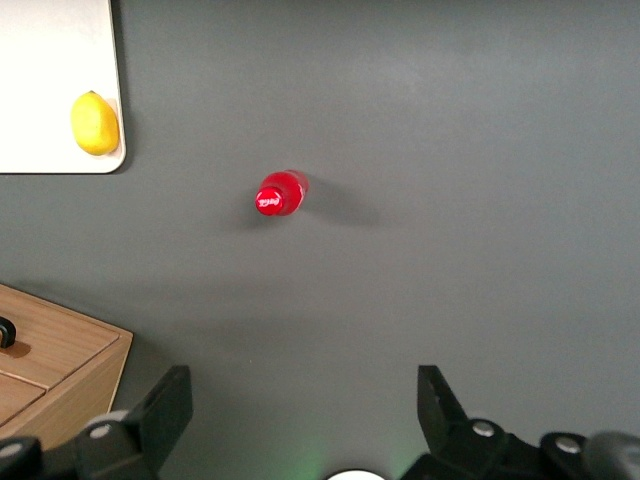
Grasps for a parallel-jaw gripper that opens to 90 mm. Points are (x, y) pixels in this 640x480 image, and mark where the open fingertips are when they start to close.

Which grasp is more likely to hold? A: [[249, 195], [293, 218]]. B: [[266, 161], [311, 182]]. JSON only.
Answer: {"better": "A", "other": "misses"}

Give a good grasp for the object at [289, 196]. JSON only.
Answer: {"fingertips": [[280, 224], [284, 174]]}

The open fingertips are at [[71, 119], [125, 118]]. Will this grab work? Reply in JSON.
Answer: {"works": true}

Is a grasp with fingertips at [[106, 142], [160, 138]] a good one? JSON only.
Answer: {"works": false, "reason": "finger_hits_object"}

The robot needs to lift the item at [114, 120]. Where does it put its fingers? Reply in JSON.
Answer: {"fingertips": [[74, 145], [130, 127]]}

